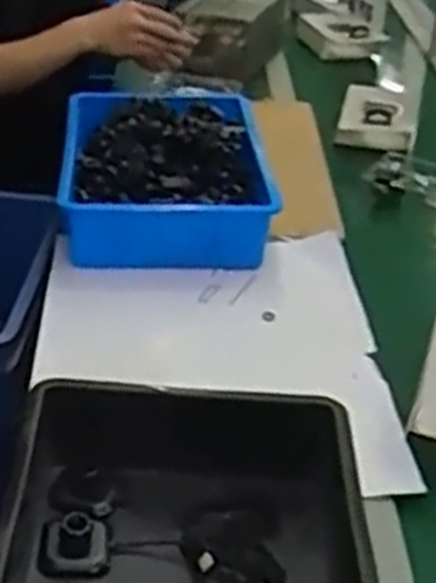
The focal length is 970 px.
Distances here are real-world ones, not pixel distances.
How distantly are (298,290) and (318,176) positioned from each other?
19.32 inches

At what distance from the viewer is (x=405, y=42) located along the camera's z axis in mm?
2073

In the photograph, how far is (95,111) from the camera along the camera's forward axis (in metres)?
1.415

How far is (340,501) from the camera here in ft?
2.668

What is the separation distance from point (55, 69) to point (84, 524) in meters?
1.225

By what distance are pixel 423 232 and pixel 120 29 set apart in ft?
2.161

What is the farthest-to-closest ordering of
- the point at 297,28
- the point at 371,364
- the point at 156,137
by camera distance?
the point at 297,28 → the point at 156,137 → the point at 371,364

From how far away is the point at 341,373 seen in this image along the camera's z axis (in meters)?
1.076

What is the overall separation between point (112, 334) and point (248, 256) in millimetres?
202

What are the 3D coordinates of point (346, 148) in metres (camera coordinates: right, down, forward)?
(0.217, -0.244, 1.694)

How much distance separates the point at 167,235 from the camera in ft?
4.154

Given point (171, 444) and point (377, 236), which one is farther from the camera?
point (377, 236)

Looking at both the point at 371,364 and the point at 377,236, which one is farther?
the point at 377,236

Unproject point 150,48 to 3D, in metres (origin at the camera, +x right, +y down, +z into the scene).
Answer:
(-0.115, -0.413, 1.647)

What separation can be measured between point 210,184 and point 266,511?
0.578m

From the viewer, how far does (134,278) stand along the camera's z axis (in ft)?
4.002

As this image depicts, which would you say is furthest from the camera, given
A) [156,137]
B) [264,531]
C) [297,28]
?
[297,28]

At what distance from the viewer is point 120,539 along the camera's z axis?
0.821 m

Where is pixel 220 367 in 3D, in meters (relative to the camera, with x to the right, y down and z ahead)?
(0.003, 0.088, 1.133)

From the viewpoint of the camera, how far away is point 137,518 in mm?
836

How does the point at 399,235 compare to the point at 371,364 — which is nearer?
the point at 371,364

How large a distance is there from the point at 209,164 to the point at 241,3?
2.419 ft

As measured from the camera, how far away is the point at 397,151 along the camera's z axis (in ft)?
5.272
